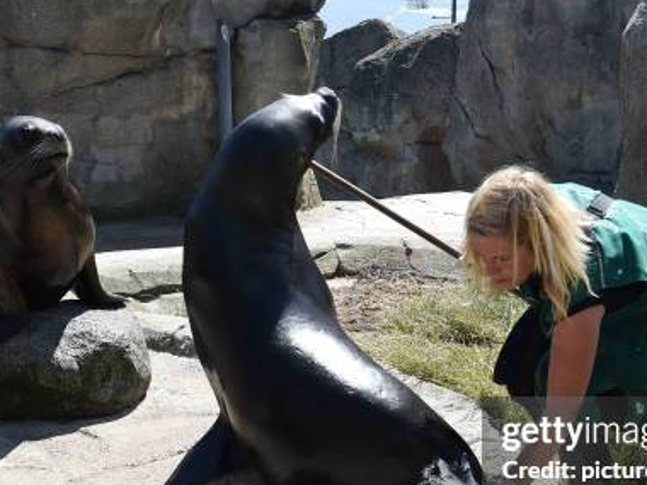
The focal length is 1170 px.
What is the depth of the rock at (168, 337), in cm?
560.2
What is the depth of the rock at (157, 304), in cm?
658.6
